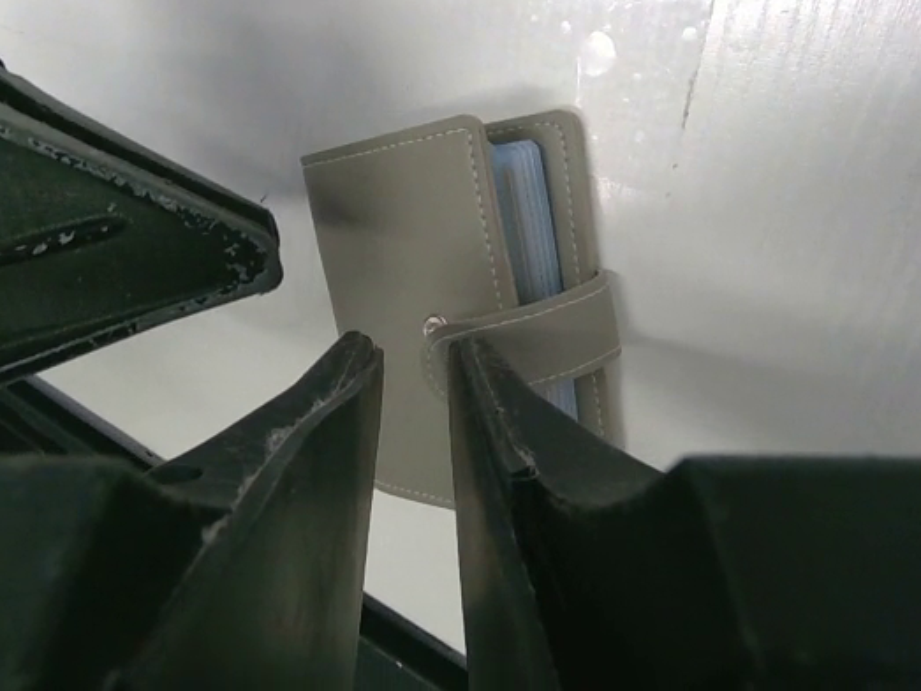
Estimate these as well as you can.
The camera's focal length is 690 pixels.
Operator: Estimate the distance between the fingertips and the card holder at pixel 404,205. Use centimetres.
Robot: 4.6 cm.
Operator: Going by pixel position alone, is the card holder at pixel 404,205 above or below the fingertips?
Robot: Above.
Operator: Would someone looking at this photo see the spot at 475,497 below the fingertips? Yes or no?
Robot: Yes.
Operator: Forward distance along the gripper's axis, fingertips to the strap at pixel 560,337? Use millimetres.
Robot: 14 mm.
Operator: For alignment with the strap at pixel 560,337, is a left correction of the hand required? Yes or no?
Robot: No.
